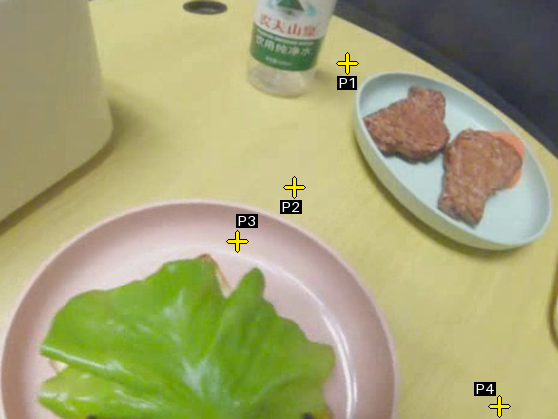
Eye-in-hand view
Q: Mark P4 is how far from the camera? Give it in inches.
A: 8.4 in
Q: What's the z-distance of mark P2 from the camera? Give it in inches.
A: 11.1 in
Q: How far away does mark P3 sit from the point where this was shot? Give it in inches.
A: 8.7 in
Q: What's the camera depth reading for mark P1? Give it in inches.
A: 15.9 in
